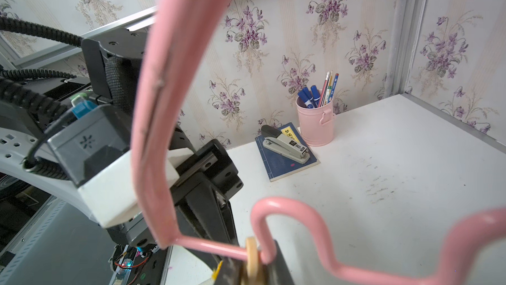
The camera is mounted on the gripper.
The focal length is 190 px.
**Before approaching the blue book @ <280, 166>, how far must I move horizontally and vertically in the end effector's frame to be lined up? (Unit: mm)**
73 millimeters to the right; 186 millimeters down

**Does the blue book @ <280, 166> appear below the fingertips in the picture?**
nope

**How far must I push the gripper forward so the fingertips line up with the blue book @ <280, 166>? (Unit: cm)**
35.6 centimeters

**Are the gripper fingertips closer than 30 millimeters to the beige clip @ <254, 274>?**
yep

